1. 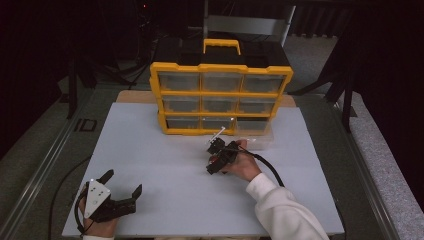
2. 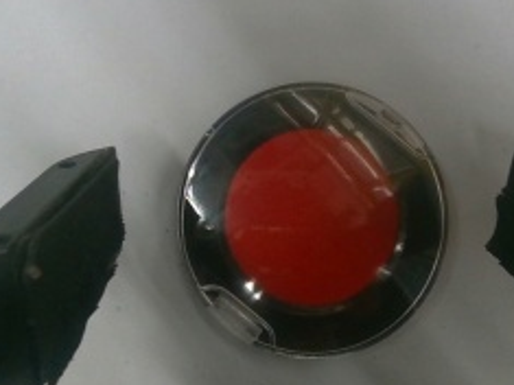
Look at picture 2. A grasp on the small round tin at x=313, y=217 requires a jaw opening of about 60 millimeters.
